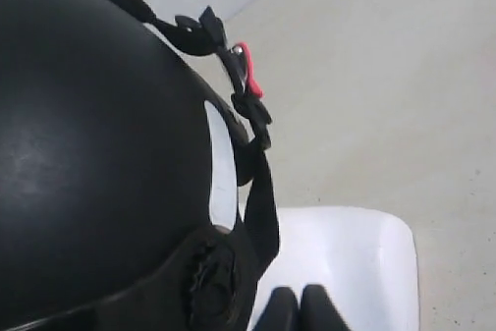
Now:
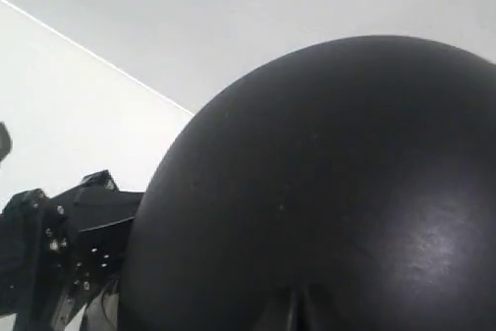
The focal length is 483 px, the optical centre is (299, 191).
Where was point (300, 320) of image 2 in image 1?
on the gripper
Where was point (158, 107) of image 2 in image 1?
out of view
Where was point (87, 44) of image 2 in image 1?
out of view
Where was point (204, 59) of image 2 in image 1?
out of view
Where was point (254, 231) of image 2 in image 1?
out of view
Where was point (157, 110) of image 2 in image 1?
out of view
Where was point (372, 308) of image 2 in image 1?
out of view
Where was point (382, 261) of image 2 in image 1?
out of view
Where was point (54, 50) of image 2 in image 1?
out of view
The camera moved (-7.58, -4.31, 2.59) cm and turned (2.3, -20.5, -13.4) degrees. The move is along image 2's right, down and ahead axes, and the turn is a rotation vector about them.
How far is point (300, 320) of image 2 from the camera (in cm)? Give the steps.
In image 1: it moves with the camera, so can't triangulate
Depth ~ 9.7 cm
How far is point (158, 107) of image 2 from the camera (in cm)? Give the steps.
In image 1: out of view, so can't triangulate
Depth ~ 101.6 cm
